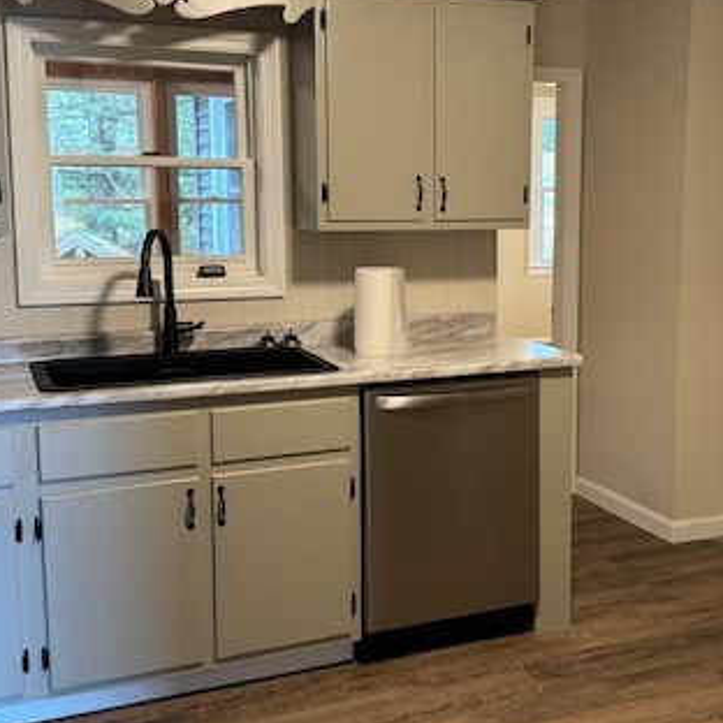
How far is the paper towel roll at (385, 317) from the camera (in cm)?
338.3
